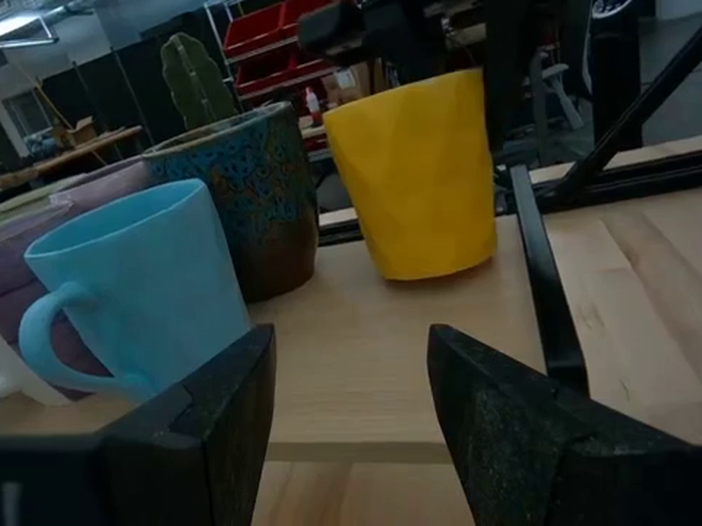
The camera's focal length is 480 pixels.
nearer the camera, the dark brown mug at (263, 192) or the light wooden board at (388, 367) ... the light wooden board
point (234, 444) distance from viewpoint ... 6.8 cm
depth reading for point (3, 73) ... 411.5 cm
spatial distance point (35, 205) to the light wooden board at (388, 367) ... 27.7 cm
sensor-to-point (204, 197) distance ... 21.1 cm
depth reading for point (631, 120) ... 58.2 cm
